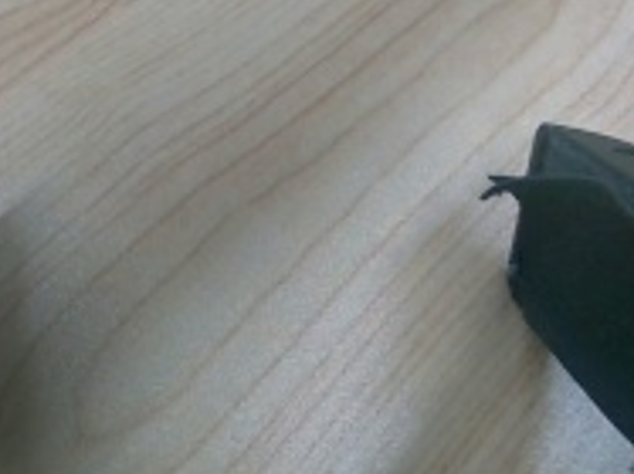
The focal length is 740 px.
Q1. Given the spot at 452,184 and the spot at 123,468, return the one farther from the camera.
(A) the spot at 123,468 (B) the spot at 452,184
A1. (B) the spot at 452,184

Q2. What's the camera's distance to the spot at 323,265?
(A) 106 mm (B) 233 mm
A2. (A) 106 mm

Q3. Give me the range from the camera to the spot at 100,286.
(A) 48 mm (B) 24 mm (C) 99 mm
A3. (C) 99 mm

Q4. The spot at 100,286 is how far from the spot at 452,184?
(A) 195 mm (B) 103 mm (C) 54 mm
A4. (C) 54 mm

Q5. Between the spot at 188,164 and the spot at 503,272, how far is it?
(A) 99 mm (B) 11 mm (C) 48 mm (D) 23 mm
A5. (C) 48 mm

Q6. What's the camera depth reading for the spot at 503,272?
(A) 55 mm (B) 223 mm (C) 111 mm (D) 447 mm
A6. (C) 111 mm

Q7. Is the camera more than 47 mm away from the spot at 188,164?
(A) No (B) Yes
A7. (B) Yes

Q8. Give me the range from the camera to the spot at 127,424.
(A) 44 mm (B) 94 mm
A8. (B) 94 mm

